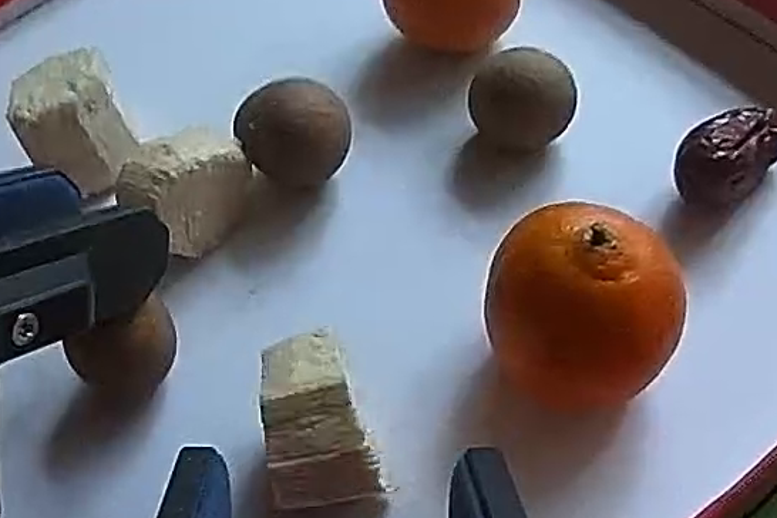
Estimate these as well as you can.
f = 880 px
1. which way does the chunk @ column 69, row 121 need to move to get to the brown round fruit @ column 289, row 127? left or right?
right
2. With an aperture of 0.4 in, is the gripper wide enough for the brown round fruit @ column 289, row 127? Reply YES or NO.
NO
